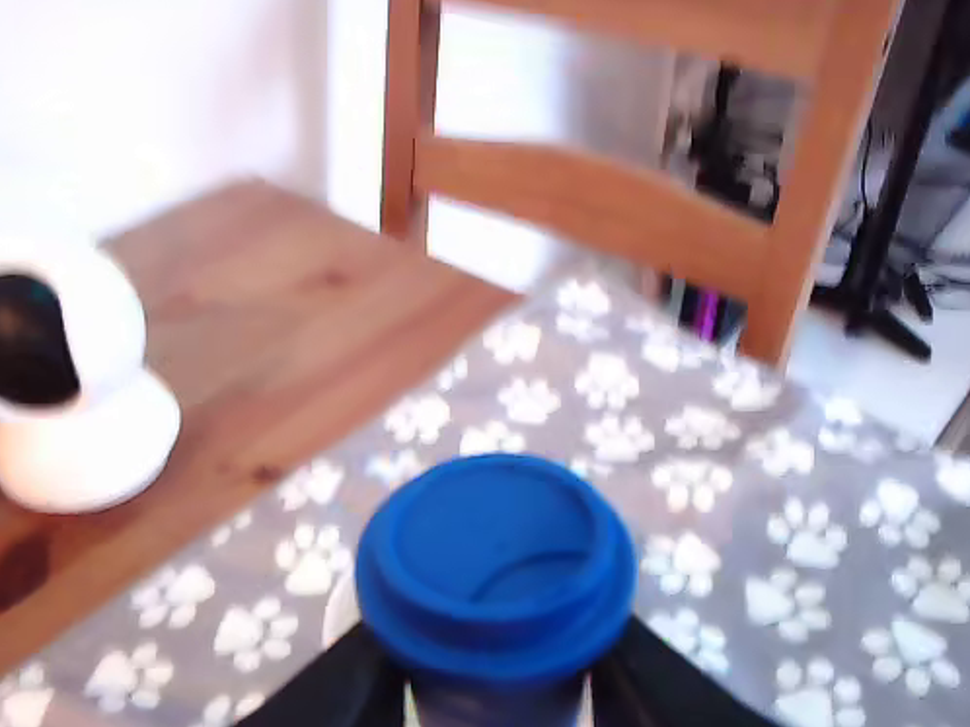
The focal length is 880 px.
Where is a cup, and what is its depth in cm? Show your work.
Position in the image: (497, 573)
Opposite edges: (403, 666), (629, 547)
Apparent size = sqrt((629 - 403)**2 + (666 - 547)**2) = 255 px
Physical size ~ 2.9 cm
Distance = focal length * physical size / apparent size = 880 * 2.9 / 255 = 10.0 cm
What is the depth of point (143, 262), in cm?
53.9
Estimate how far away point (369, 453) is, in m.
0.401
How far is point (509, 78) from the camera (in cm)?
81.1
